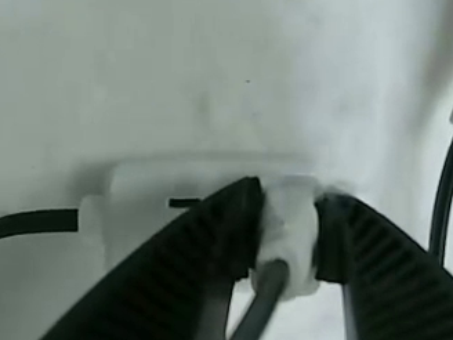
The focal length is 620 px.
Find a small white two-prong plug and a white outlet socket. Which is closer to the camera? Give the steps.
Small white two-prong plug: pixel (287, 232), depth ≈ 12.3 cm
White outlet socket: pixel (163, 192), depth ≈ 15.3 cm
Comparison: 12.3 < 15.3
Closer: small white two-prong plug
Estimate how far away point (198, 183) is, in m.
0.153
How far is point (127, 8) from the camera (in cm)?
15.2
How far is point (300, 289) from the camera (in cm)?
12.4
